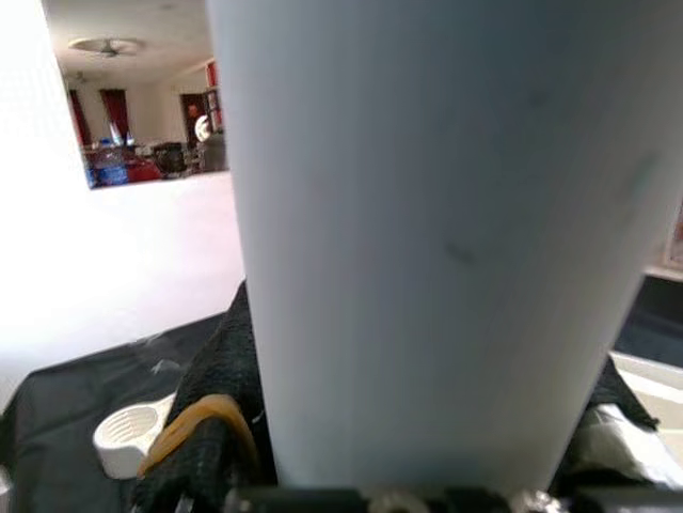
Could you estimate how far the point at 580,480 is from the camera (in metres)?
0.066

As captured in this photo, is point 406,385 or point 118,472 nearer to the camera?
point 406,385

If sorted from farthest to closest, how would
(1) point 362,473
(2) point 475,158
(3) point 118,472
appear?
(3) point 118,472 → (1) point 362,473 → (2) point 475,158

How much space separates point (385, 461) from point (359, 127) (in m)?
0.047

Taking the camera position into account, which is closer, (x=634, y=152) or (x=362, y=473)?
(x=634, y=152)

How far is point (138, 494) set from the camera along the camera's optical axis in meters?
0.063

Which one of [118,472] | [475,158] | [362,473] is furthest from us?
[118,472]

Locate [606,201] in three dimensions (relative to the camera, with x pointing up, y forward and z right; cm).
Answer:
(0.5, 4.5, 2.8)

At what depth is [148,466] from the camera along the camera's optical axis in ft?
0.215

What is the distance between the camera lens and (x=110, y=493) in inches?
14.85

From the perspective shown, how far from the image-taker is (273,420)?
2.70 inches

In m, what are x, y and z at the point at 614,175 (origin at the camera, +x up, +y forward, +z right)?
(0.007, 0.044, 0.028)

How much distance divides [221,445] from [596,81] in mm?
67

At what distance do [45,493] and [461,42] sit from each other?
0.501 m

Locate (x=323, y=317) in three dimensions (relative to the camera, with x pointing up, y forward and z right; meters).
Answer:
(-0.009, 0.054, -0.002)

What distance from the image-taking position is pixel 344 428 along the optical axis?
0.061m

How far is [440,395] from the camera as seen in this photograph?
0.055 m

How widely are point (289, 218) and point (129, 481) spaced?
17.46 inches

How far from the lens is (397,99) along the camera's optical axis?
0.041 metres

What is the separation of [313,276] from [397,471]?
33 mm

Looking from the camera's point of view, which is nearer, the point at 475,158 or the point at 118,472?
the point at 475,158

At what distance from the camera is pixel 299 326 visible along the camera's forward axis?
5.7 cm
